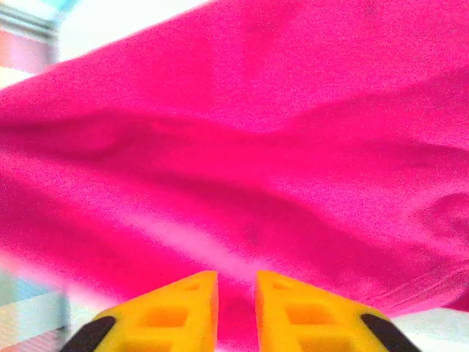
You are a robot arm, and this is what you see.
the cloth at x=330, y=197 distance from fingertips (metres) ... 0.119
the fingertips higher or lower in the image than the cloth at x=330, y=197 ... lower
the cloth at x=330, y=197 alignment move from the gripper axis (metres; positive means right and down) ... 0.064, 0.024
